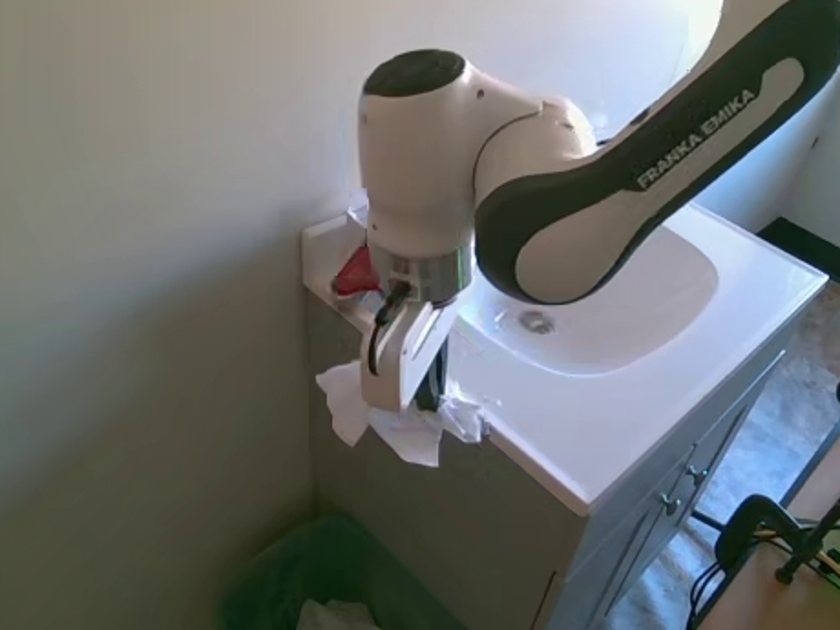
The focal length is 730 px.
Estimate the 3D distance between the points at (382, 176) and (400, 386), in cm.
16.7
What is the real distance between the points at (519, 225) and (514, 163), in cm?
5.6
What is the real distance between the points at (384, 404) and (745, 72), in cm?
35.5
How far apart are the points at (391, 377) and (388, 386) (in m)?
0.011
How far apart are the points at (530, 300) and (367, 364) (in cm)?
15.4
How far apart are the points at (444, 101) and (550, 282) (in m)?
0.139
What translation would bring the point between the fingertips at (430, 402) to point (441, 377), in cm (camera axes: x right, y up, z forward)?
1.2, 2.7, -2.3
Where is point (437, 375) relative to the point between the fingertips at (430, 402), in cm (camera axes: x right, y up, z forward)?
1.0, 3.0, -3.7
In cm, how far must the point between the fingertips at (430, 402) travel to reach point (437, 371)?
5.4
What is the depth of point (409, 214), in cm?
52.7
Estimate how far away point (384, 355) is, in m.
0.560
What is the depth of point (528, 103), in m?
0.516
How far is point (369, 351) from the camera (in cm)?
54.7
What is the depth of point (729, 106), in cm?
42.5
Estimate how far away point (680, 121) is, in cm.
42.7
